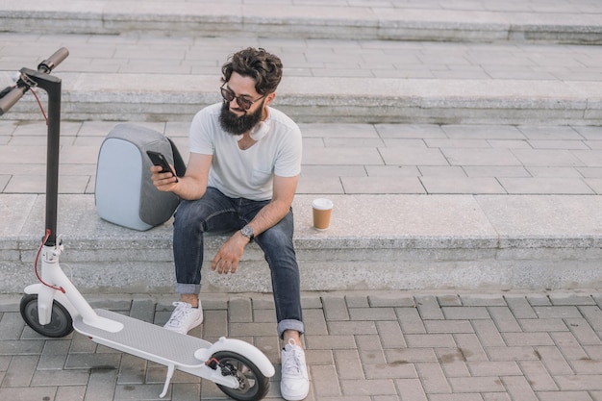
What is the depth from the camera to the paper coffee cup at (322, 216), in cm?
370.5
